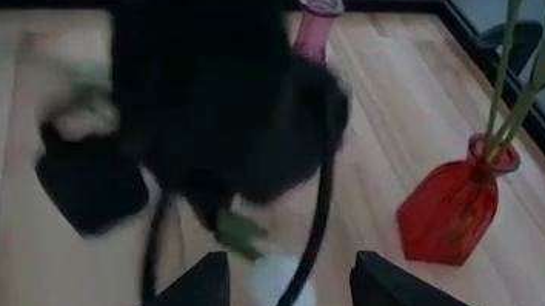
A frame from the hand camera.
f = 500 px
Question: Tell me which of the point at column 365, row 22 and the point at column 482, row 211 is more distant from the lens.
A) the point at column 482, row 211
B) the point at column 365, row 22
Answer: B)

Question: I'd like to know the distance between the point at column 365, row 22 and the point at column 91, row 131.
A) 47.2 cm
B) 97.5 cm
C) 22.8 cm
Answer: A)

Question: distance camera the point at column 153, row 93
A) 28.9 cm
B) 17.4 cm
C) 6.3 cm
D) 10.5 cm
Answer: B)

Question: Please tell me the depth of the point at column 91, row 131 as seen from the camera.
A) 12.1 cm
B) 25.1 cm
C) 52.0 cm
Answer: B)

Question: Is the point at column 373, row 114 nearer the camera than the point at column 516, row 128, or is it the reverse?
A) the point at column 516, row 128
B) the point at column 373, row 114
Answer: A)

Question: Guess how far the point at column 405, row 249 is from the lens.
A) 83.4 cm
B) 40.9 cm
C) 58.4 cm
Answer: B)

